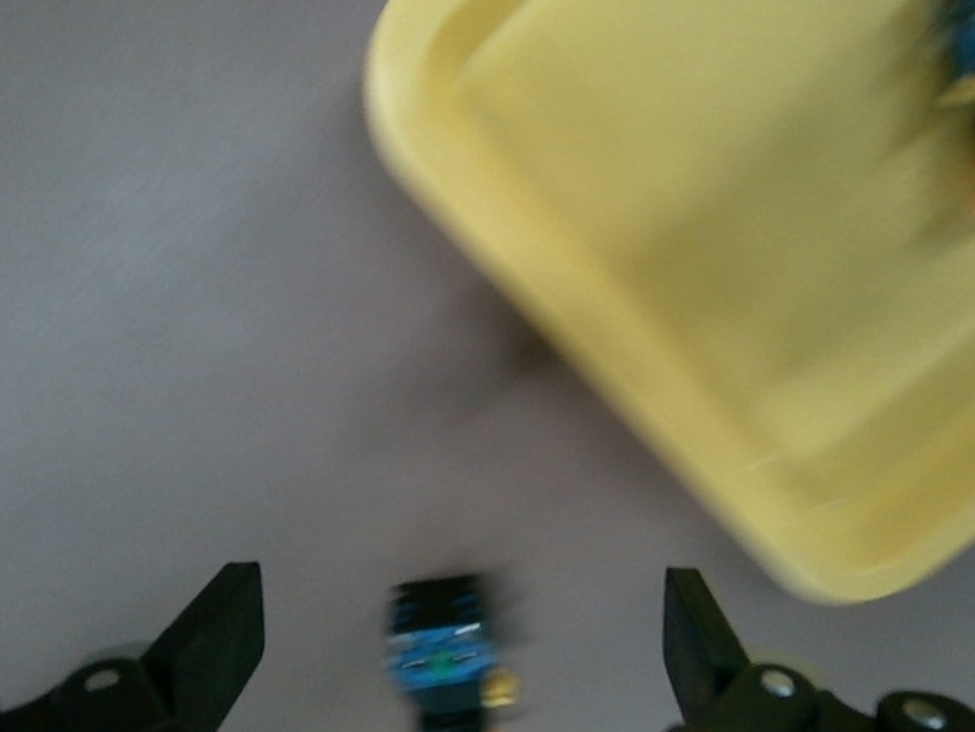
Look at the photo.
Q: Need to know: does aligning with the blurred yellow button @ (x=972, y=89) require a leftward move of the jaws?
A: Nope
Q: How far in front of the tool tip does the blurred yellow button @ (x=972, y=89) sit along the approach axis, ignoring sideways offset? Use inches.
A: I'd say 2.1 in.
